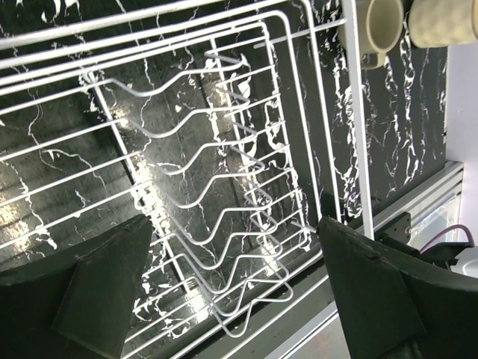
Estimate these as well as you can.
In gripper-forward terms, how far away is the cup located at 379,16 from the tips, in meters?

~0.31 meters

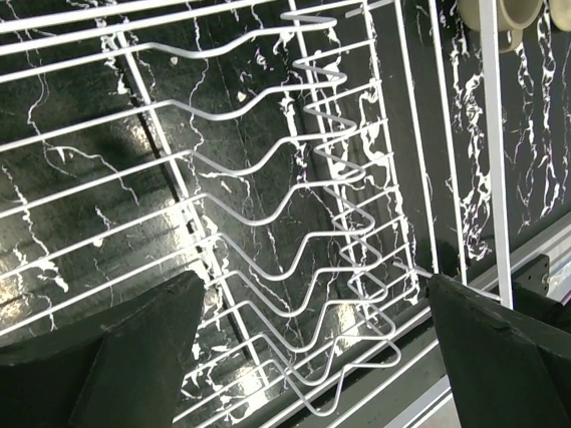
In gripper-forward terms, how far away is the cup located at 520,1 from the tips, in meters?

~0.31 meters

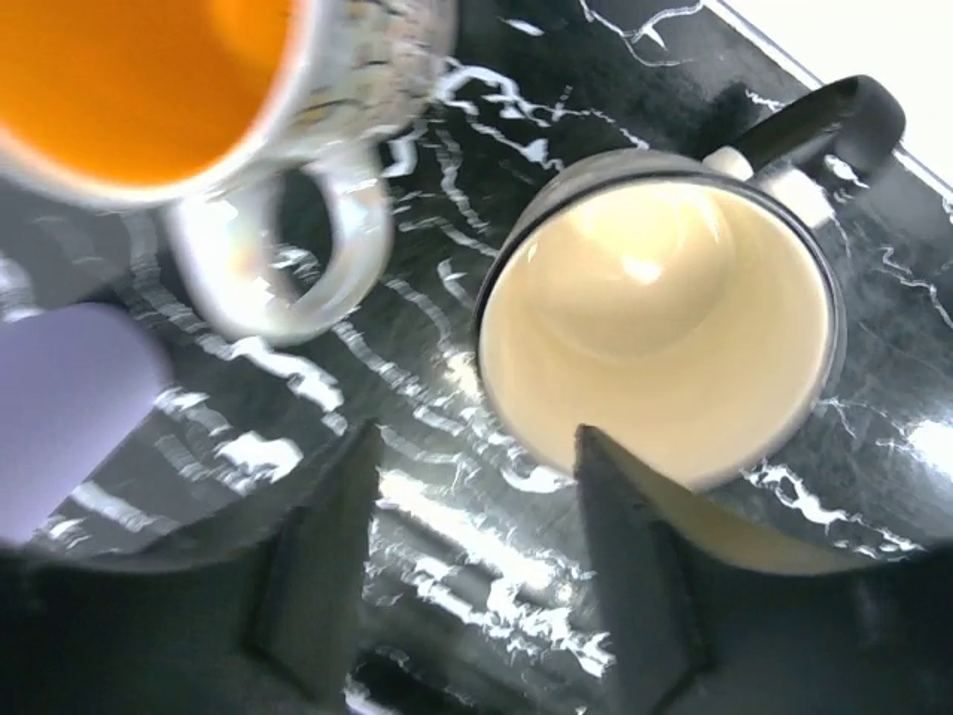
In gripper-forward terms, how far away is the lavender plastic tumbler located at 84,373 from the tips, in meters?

~0.07 meters

